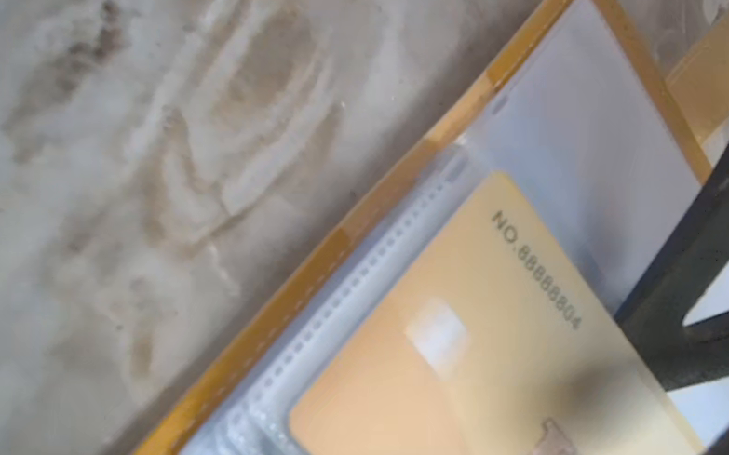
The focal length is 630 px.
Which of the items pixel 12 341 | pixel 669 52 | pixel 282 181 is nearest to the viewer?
pixel 12 341

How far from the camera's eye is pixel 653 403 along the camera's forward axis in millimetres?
115

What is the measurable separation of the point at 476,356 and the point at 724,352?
0.05 meters

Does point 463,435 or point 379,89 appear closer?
point 463,435

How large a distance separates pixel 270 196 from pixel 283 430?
1.57 inches

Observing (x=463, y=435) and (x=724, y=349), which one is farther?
(x=724, y=349)

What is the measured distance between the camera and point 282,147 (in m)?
0.11

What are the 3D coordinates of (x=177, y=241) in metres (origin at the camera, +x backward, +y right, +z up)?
(-0.100, -0.029, -0.003)

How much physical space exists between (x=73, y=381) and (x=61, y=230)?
0.02 metres

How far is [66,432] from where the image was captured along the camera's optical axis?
0.276 ft

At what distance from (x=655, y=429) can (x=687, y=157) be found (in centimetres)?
8.2

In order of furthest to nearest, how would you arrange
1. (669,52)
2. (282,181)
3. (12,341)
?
(669,52)
(282,181)
(12,341)

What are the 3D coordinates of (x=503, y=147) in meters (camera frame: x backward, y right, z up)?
(-0.132, 0.029, 0.014)

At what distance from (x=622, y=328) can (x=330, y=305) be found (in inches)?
2.28

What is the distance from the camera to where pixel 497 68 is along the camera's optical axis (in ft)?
0.47

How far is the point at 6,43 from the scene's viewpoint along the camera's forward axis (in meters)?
0.10

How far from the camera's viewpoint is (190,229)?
0.332 feet

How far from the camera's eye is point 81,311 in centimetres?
9.0

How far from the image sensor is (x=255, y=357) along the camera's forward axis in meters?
0.10

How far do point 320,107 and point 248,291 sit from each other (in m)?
0.04

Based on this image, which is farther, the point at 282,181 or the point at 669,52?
the point at 669,52

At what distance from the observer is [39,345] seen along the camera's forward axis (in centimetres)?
8.6

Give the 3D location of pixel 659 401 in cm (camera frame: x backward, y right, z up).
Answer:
(-11.6, 5.7, -3.2)
